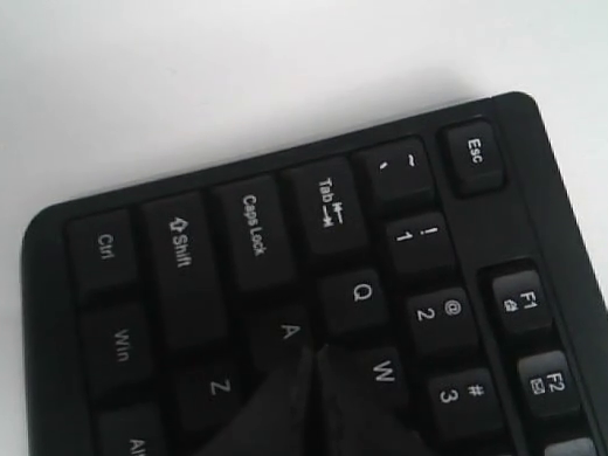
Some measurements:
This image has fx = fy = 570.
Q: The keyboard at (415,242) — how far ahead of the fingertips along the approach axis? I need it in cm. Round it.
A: 3 centimeters from the fingertips.
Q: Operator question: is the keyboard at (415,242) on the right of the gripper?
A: yes
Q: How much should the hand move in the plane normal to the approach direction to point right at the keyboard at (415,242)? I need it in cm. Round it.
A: It's 3 centimeters right and 3 centimeters up in the gripper's frame.
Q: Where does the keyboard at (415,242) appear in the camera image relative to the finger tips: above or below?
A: The keyboard at (415,242) appears above the finger tips in the camera image.
